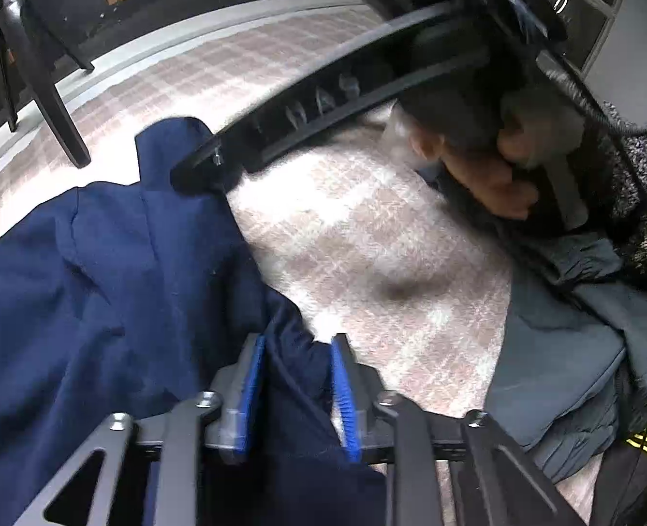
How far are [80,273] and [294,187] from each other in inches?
5.68

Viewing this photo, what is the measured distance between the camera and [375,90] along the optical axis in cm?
7.5

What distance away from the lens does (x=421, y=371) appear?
0.138 meters

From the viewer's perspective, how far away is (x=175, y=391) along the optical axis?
99 mm

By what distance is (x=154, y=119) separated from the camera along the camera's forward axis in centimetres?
22.1

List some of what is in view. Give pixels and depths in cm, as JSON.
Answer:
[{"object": "navy garment", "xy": [86, 284], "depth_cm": 11.4}]

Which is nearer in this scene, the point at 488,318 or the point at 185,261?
the point at 185,261

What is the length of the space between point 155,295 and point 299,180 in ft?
0.418

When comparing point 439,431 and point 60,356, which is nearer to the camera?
point 439,431

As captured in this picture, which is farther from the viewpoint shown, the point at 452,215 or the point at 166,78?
the point at 166,78

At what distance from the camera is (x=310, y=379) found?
0.374ft

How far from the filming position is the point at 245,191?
0.194 meters

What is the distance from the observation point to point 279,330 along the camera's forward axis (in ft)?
0.398

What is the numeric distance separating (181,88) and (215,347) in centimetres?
27.6

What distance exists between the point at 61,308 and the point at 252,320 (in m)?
0.103

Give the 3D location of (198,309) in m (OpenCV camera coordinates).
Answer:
(-0.047, 0.018, 0.105)

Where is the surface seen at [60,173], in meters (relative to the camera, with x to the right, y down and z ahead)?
(-0.243, -0.084, 0.186)

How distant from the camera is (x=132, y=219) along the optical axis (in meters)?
0.127
